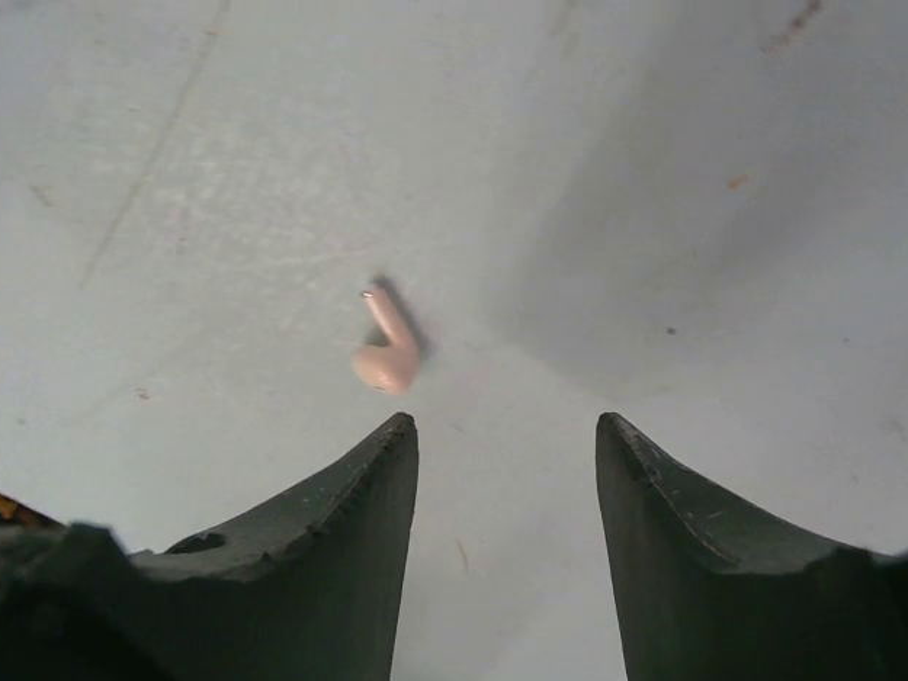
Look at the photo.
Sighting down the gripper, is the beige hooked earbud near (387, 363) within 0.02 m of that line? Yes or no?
No
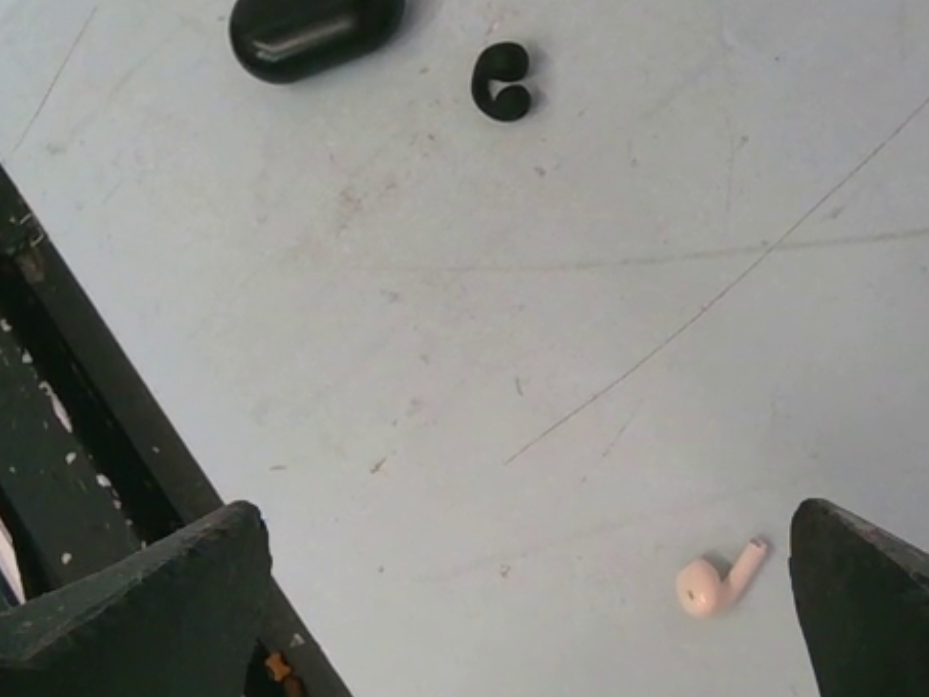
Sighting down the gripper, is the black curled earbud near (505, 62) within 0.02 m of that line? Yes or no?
No
